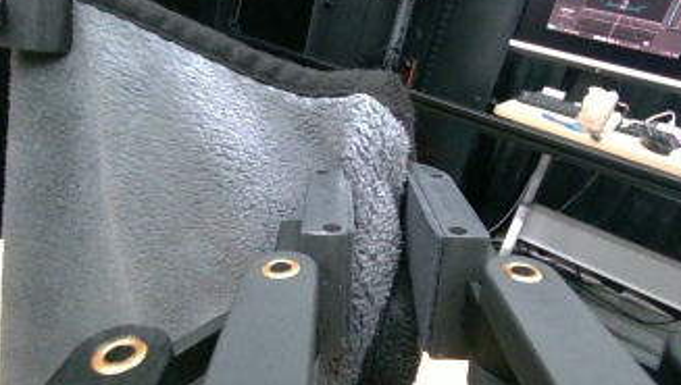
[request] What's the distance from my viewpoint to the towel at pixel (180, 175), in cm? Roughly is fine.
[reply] Maybe 14 centimeters.
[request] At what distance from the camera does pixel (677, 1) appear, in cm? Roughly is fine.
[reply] Maybe 126 centimeters.
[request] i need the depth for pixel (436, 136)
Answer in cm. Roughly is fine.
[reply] Roughly 179 centimeters from the viewpoint.
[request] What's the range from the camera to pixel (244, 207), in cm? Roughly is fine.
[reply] 11 centimeters or so.
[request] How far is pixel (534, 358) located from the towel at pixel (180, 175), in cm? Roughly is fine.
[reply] Estimated: 12 centimeters.
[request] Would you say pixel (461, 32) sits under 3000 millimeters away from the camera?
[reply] yes
